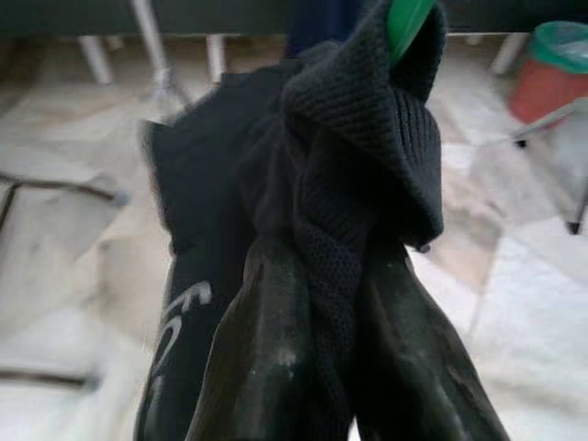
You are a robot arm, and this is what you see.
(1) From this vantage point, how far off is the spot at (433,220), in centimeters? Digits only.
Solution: 7.0
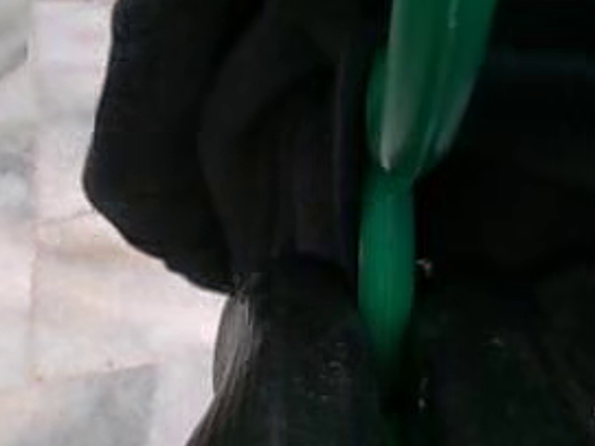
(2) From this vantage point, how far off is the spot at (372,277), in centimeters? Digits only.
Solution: 8.3
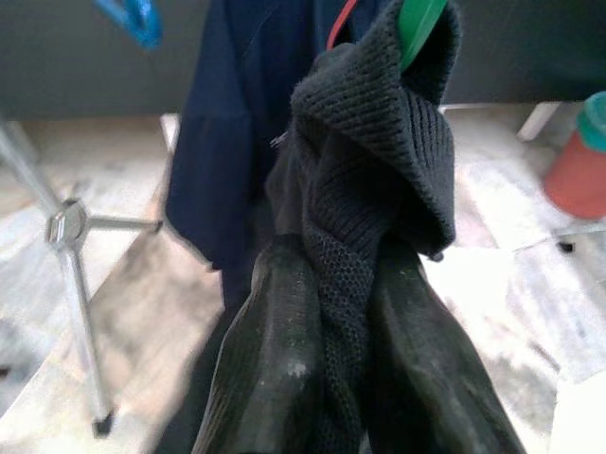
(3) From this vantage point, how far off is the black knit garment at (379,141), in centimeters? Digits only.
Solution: 6.2
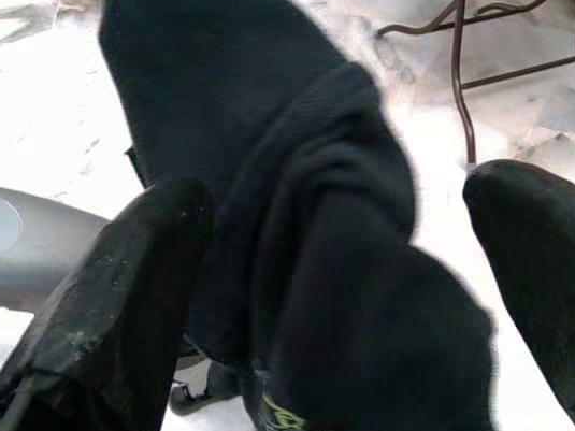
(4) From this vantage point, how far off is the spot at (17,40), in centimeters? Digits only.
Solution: 135.6
